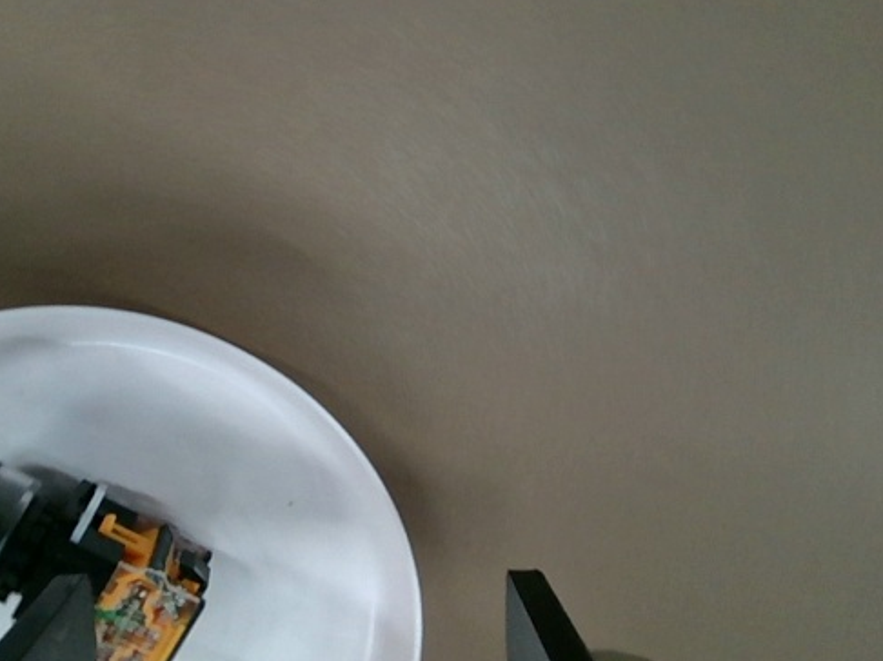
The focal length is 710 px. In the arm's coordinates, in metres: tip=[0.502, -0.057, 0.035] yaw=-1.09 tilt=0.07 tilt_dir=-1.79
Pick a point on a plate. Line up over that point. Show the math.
Plate: at (287, 491)
Going straight down, the gripper lands at: (299, 512)
Offset right in the picture ≈ -0.002 m
Offset up in the picture ≈ 0.007 m
Picture right, in the arm's axes = (cos(yaw), sin(yaw)) = (cos(-1.09), sin(-1.09)) = (0.462, -0.887)
Picture up, in the arm's axes = (-sin(yaw), cos(yaw)) = (0.887, 0.462)
Move = offset right * picture right + offset up * picture up = -0.002 * (0.462, -0.887) + 0.007 * (0.887, 0.462) = (0.005, 0.005) m
New position = tip + move = (0.502, -0.057) + (0.005, 0.005) = (0.507, -0.052) m
Length of the move = sqrt(0.005^2 + 0.005^2) = 0.007 m
Lined up to begin with (within 0.02 m)? 0.007 < 0.02, so yes
